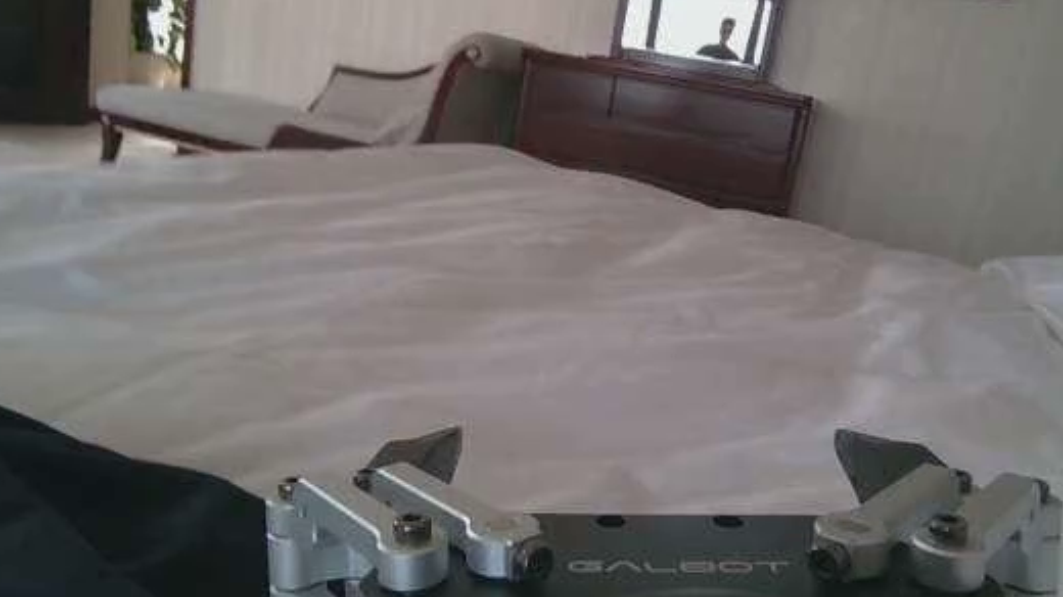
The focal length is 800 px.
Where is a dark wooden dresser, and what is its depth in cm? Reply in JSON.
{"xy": [710, 138], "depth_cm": 305.5}
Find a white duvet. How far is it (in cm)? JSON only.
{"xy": [246, 317], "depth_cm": 55.9}
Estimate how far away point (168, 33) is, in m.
4.811
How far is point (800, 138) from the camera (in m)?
2.968
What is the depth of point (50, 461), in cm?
33.4
